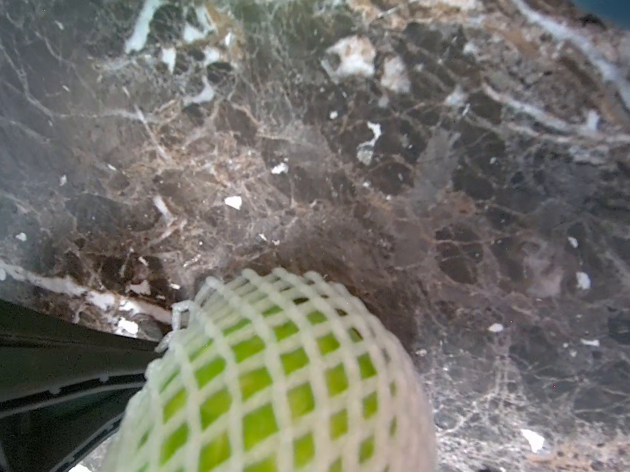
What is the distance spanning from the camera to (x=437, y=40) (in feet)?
0.43

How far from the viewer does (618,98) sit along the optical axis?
129 mm

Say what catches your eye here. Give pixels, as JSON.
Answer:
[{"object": "white foam mesh net", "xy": [283, 292]}]

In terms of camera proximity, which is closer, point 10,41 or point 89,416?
point 89,416

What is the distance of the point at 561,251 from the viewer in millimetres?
134

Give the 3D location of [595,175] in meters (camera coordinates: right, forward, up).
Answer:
(0.085, 0.131, 0.016)

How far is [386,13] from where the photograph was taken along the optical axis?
0.13 meters

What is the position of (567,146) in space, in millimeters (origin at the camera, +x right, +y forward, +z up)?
(76, 131, 25)

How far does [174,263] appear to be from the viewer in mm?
147

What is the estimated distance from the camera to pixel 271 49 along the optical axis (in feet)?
0.45

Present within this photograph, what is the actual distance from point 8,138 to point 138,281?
0.07 metres

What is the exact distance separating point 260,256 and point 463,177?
7.3cm

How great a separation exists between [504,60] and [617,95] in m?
0.03

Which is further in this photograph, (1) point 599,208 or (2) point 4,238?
(2) point 4,238

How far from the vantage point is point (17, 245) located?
0.500ft

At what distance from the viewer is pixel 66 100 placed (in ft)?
0.47

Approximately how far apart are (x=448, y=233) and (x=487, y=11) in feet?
0.21
